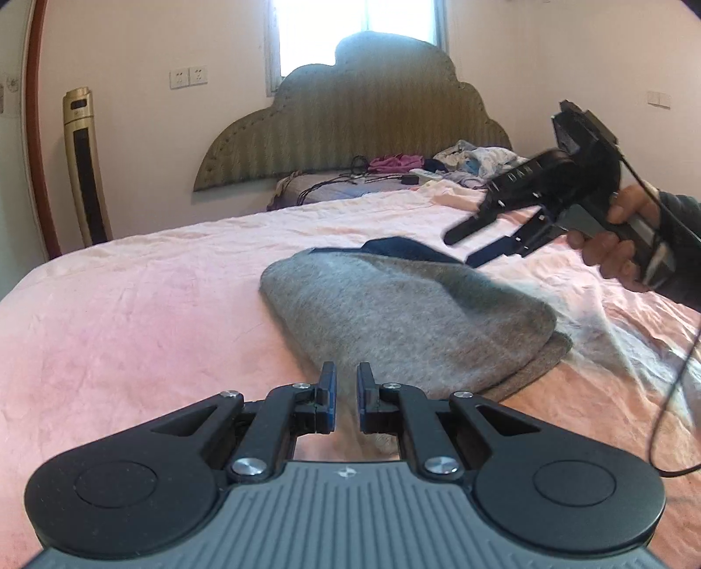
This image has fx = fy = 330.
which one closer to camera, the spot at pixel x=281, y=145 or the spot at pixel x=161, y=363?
The spot at pixel x=161, y=363
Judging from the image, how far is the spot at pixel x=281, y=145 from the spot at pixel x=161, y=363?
133.8 cm
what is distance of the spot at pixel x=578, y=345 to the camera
26.0 cm
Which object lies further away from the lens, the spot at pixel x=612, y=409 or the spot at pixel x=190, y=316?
The spot at pixel x=190, y=316
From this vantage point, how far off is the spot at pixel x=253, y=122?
128.6 cm
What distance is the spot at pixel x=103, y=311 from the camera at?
34.8 cm
